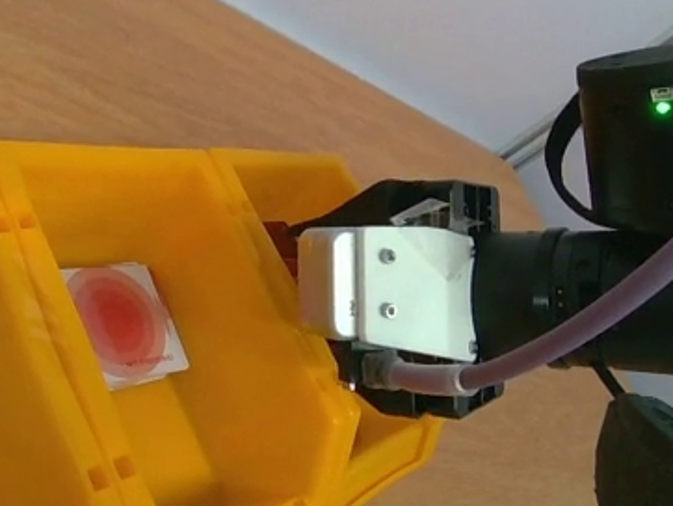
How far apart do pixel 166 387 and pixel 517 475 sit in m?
0.31

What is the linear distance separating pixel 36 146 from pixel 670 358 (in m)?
0.25

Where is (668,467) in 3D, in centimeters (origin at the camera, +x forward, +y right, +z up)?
(8.5, 3.5, -2.3)

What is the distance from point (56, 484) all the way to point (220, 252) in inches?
5.48

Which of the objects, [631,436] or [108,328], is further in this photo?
[108,328]

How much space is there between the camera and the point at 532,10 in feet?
2.59

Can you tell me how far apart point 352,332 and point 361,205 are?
0.08 meters

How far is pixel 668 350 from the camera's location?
28.3 centimetres

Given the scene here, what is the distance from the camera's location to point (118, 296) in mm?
324

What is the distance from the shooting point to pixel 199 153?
338 millimetres

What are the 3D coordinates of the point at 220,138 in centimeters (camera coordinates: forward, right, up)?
(50.5, -8.2, 8.1)

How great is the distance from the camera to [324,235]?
274 millimetres

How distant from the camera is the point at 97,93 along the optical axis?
43.1cm

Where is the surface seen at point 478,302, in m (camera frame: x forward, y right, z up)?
(0.305, 0.056, -0.019)

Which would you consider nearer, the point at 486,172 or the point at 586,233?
the point at 586,233

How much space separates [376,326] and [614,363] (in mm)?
98

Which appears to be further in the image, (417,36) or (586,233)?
(417,36)

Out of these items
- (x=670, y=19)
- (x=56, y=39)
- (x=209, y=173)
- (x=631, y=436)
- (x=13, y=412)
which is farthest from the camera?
(x=670, y=19)

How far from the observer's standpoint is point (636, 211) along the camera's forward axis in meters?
0.27

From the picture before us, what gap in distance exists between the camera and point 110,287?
32.3 cm

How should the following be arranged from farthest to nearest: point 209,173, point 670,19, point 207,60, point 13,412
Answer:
point 670,19
point 207,60
point 209,173
point 13,412

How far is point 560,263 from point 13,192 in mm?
208

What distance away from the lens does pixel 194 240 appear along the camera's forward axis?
1.115 ft
